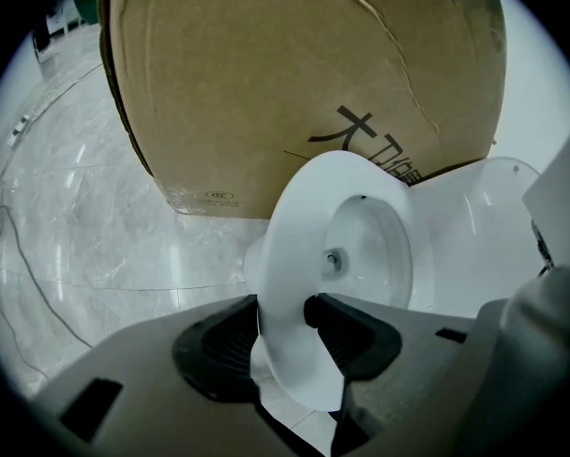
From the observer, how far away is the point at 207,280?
0.41 m

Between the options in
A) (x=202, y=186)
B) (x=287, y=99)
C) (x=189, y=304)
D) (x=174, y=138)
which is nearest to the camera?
(x=287, y=99)

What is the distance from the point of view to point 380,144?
17.5 centimetres

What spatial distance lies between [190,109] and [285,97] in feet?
0.32

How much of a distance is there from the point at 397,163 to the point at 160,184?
0.48 meters

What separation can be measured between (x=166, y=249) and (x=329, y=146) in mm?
500

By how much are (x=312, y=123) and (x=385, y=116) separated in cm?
9.4

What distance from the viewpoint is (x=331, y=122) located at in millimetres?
142

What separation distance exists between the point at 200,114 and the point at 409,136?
28.0cm

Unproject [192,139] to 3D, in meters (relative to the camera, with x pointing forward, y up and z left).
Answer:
(0.143, 0.112, 0.117)

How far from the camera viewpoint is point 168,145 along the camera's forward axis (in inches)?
5.61

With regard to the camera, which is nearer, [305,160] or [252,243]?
[305,160]

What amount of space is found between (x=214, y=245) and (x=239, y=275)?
0.431 feet

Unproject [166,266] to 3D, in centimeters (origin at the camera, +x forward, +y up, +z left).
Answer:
(35.6, -11.8, 36.4)

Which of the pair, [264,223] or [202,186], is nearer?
[202,186]

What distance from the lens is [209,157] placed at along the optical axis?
7.17 inches

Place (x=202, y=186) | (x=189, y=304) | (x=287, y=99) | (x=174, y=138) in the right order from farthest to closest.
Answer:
(x=189, y=304) → (x=202, y=186) → (x=174, y=138) → (x=287, y=99)

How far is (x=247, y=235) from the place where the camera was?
48.8cm

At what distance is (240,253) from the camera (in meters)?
0.47

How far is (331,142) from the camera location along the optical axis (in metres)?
0.17

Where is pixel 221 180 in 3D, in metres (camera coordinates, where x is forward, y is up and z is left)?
(0.249, 0.090, 0.120)

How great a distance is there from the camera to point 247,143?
0.17m
